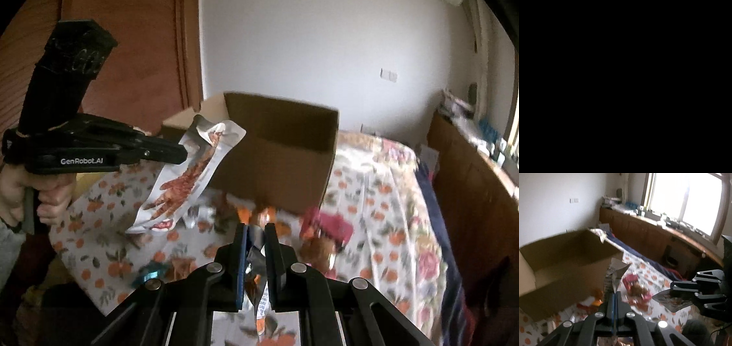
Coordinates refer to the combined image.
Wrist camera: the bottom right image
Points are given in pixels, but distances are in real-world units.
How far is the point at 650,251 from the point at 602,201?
1461 mm

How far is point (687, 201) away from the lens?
4.128 ft

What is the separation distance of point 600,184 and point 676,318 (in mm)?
2312

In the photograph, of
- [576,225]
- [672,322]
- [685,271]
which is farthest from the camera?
[576,225]

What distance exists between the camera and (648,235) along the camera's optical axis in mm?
1489

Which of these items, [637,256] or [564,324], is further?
[637,256]

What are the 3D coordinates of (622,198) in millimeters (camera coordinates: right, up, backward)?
(-27, 1259, -1839)

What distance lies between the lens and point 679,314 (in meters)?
0.294

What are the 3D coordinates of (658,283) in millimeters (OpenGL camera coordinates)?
(141, -100, -407)

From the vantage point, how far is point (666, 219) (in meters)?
1.514

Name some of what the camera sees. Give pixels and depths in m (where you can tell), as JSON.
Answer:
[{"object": "orange packet", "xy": [597, 298], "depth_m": 0.297}, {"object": "white snack pouch", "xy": [615, 274]}, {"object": "open cardboard box", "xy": [563, 272]}, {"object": "wooden cabinet", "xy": [650, 237], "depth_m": 1.487}]

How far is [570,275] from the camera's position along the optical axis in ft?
0.615

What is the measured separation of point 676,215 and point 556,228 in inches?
85.24

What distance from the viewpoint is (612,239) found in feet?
4.061

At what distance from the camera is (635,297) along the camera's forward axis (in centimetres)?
31.5

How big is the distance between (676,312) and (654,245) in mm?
1276

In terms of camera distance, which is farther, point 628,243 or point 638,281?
point 628,243

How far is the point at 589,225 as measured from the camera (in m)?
2.046
